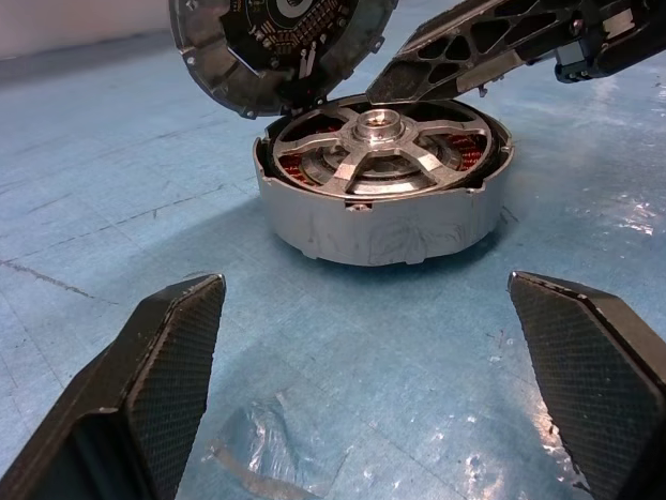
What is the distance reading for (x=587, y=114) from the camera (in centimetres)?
24.4

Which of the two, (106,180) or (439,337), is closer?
(439,337)

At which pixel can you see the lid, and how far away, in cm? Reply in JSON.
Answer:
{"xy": [275, 42], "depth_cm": 15.9}

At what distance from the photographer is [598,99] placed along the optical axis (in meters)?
0.260

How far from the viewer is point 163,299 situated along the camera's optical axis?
7.9cm

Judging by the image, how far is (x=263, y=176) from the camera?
0.146 m

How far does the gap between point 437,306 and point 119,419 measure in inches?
3.96

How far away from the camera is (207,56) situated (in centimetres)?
14.4

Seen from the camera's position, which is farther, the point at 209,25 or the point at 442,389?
the point at 209,25

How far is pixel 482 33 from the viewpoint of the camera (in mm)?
142

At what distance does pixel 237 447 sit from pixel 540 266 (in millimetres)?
113

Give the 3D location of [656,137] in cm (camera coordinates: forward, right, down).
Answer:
(21.2, 16.4, -5.7)

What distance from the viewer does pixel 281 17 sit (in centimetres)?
15.4

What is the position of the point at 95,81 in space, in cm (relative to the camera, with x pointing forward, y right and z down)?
(38.9, -21.8, -15.5)

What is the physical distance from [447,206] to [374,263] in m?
0.030

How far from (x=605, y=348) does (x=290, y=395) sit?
76mm

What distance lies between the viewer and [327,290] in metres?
0.145

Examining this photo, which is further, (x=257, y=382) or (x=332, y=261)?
(x=332, y=261)
